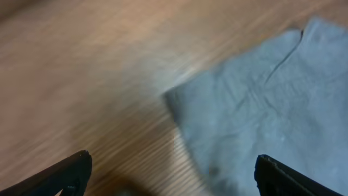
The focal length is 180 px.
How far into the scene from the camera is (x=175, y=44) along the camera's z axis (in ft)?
0.606

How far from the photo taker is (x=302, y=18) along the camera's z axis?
0.643 feet

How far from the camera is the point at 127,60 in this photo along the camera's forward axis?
0.180m

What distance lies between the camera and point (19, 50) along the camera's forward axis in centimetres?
17.5

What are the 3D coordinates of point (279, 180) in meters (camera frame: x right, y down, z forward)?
(0.045, 0.035, 0.074)

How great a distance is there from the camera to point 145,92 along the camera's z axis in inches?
6.97

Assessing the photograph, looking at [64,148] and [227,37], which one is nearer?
[64,148]

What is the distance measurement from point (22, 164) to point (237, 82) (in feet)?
0.730

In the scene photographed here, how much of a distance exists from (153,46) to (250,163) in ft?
0.505

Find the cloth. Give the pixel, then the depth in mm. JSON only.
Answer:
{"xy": [261, 109], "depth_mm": 181}

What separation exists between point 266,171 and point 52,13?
0.232 meters

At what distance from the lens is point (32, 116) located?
0.553 feet

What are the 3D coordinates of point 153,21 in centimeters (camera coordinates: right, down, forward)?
(-2.2, -8.2, 18.6)

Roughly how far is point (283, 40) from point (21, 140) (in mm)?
285

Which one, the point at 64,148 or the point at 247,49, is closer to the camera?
the point at 64,148

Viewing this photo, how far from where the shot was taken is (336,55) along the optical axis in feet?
0.634

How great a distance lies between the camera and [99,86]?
0.175 m
